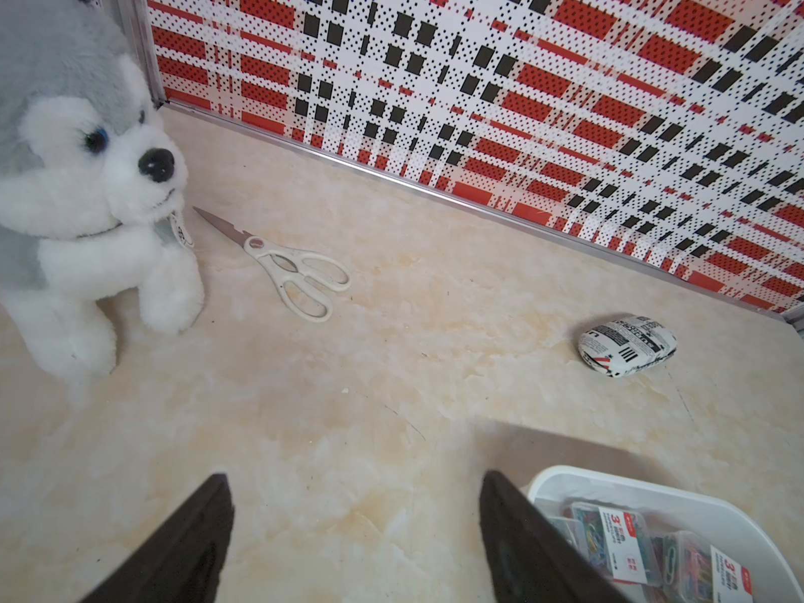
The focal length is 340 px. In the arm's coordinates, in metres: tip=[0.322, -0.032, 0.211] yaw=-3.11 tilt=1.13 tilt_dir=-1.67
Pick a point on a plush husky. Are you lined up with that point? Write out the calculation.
Plush husky: pixel (8, 84)
Going straight down, the gripper lands at: (282, 538)
Error right in the picture ≈ -0.149 m
Error up in the picture ≈ 0.134 m
Picture right, in the arm's axes = (cos(yaw), sin(yaw)) = (cos(-3.11), sin(-3.11)) = (-1.000, -0.032)
Picture up, in the arm's axes = (-sin(yaw), cos(yaw)) = (0.032, -1.000)
Move = error right × picture right + error up × picture up = -0.149 × (-1.000, -0.032) + 0.134 × (0.032, -1.000) = (0.153, -0.129) m
New position = tip + move = (0.322, -0.032) + (0.153, -0.129) = (0.475, -0.161) m
Length of the move = √(0.153² + (-0.129)²) = 0.200 m
Lined up (within 0.02 m)? 0.200 ≥ 0.02, so no
